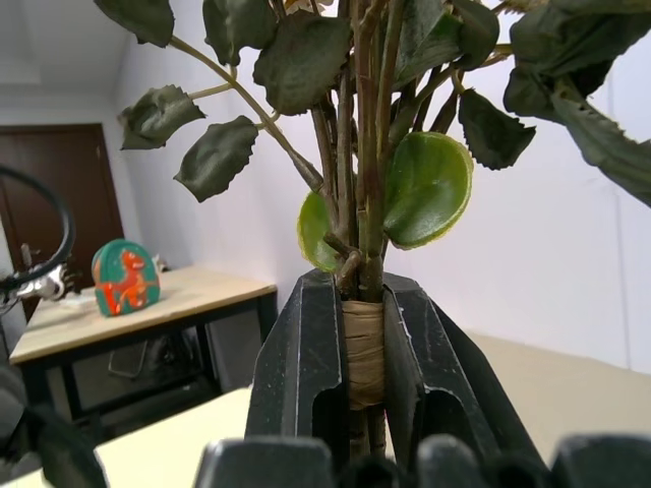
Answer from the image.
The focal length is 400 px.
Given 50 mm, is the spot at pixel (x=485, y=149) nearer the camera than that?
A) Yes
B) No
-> B
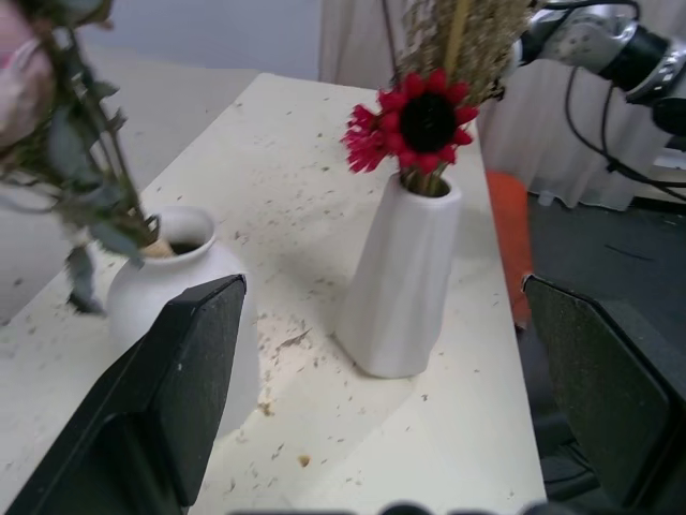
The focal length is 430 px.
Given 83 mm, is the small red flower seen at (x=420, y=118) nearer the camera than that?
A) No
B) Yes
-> A
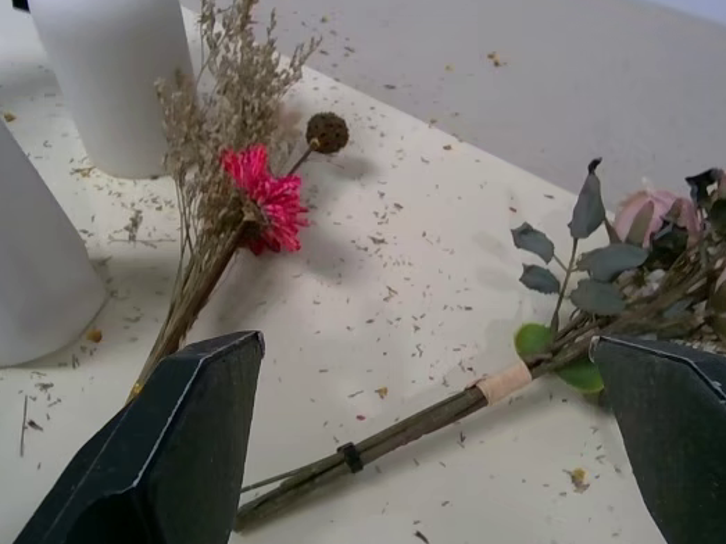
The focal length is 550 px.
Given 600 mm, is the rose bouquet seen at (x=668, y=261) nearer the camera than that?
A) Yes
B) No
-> A
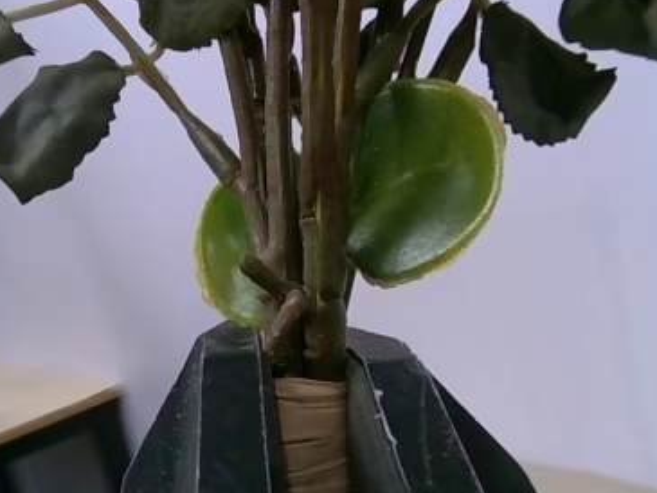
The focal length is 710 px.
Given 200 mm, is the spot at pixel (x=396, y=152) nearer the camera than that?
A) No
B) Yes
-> B
